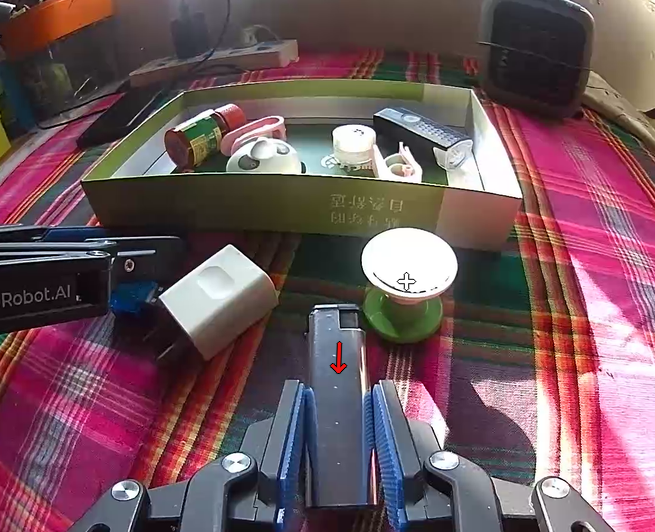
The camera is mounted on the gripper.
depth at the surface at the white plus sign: 4.7 in
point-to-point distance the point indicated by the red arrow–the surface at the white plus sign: 1.5 in
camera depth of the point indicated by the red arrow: 4.4 in
